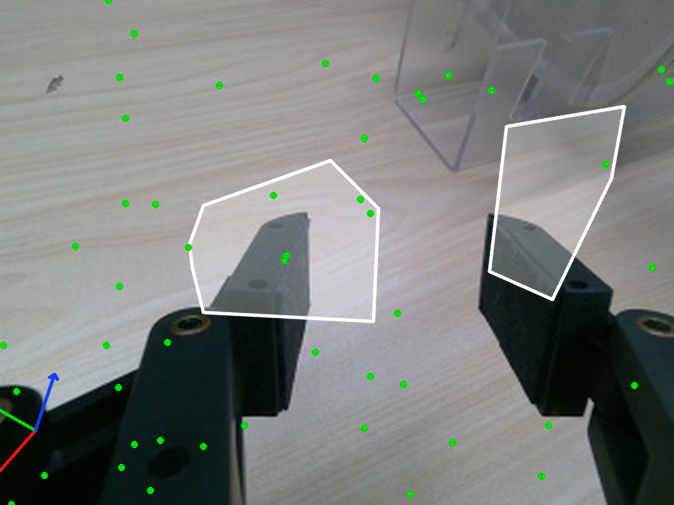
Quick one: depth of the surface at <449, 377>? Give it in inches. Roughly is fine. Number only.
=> 6
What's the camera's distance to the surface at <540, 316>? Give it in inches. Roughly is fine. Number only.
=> 3
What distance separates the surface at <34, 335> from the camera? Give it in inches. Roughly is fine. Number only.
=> 7
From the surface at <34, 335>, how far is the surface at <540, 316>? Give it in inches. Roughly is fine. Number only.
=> 7
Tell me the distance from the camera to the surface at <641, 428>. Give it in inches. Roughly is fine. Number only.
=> 2
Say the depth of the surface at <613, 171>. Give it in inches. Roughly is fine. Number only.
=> 9
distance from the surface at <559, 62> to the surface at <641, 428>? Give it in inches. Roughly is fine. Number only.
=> 7
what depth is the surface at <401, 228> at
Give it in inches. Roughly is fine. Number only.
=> 8
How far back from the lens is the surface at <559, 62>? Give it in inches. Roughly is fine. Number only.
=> 8
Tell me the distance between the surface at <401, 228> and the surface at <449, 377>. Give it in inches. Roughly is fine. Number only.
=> 3
